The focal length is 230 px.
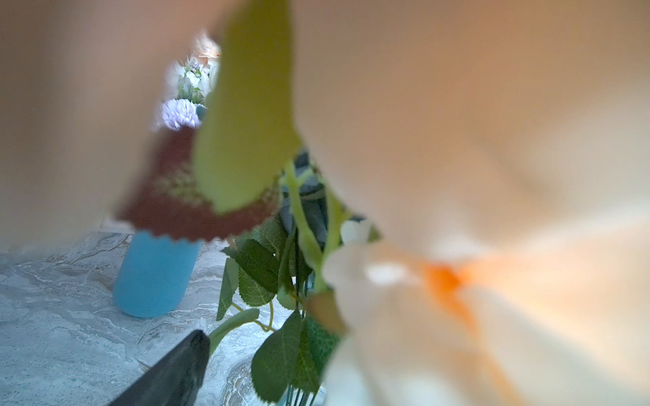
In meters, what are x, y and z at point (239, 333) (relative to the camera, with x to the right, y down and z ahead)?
(-0.143, 0.212, 0.415)

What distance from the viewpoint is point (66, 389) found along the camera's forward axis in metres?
0.25

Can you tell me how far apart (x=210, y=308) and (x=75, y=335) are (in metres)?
0.17

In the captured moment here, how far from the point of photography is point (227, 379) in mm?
345

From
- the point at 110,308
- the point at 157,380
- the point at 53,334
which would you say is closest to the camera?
the point at 157,380

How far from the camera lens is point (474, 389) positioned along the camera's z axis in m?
0.07

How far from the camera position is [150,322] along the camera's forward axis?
354 millimetres

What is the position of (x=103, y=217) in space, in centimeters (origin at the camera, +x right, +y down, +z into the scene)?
(-6.7, 0.2, 7.1)

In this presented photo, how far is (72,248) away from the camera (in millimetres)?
382

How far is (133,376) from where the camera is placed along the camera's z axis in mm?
291

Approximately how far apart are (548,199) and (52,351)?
1.498 feet

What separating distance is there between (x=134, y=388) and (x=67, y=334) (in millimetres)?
366

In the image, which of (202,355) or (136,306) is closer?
(202,355)

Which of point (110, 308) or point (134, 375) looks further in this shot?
point (110, 308)

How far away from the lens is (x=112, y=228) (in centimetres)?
45.4

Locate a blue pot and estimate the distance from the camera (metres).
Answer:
(155, 274), 0.326 metres

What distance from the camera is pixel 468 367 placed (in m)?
0.07
